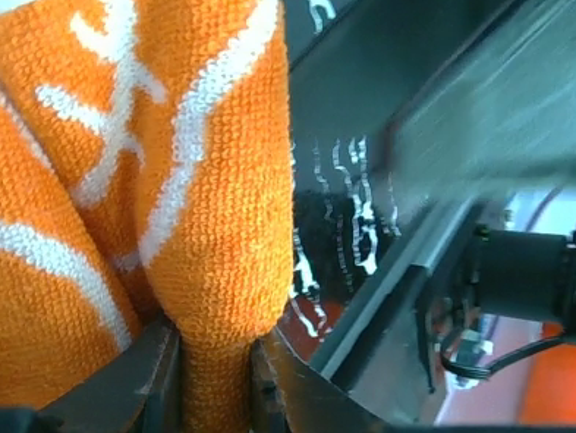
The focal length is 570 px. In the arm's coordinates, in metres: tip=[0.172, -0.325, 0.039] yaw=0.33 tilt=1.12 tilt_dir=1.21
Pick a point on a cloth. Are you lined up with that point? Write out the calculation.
Cloth: pixel (22, 153)
Spot straight below the gripper: (129, 311)
Error right in the picture ≈ -0.045 m
Error up in the picture ≈ 0.043 m
Picture right, in the arm's axes = (cos(yaw), sin(yaw)) = (cos(0.33), sin(0.33)) = (0.946, 0.324)
Picture up, in the arm's axes = (-sin(yaw), cos(yaw)) = (-0.324, 0.946)
Move = error right * picture right + error up * picture up = -0.045 * (0.946, 0.324) + 0.043 * (-0.324, 0.946) = (-0.057, 0.026) m
Goal = tip + move = (0.172, -0.325) + (-0.057, 0.026) = (0.115, -0.299) m
Length of the move = sqrt((-0.057)^2 + 0.026^2) = 0.063 m
Lined up (within 0.02 m)? 0.063 >= 0.02, so no
